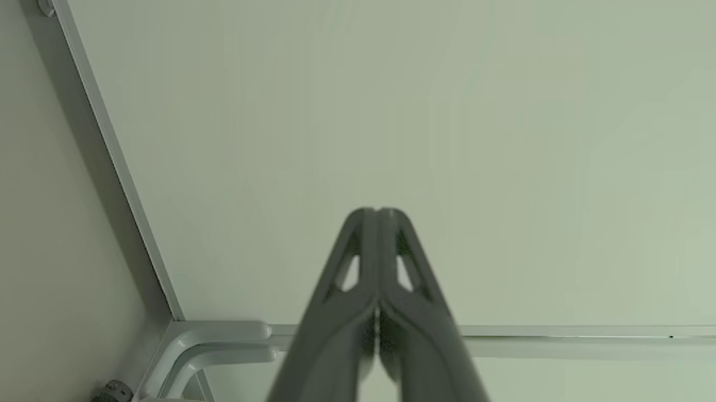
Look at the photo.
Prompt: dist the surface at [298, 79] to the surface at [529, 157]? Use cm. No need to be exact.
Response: 33

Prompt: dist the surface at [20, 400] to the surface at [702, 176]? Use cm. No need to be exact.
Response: 94

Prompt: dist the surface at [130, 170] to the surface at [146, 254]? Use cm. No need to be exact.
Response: 25

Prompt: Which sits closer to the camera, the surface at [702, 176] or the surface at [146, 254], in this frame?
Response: surface at [702, 176]

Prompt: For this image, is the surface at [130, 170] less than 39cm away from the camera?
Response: Nope

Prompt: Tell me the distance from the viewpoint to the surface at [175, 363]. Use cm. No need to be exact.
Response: 92

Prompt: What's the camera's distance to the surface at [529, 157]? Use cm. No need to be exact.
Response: 70

